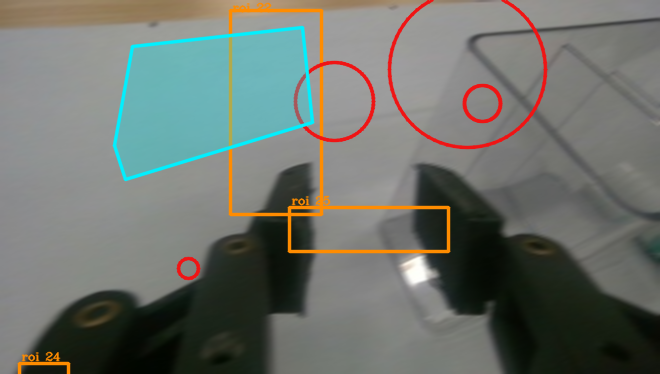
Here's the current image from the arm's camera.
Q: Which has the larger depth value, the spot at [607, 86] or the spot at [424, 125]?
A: the spot at [424, 125]
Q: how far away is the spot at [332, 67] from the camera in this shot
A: 24.5cm
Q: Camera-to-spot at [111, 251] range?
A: 15.0cm
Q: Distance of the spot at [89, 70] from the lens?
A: 21.2cm
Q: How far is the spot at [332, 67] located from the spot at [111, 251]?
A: 18.0cm
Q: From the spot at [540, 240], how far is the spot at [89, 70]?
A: 25.7cm
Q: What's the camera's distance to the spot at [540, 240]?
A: 7.3cm
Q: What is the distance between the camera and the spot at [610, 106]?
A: 13.9cm
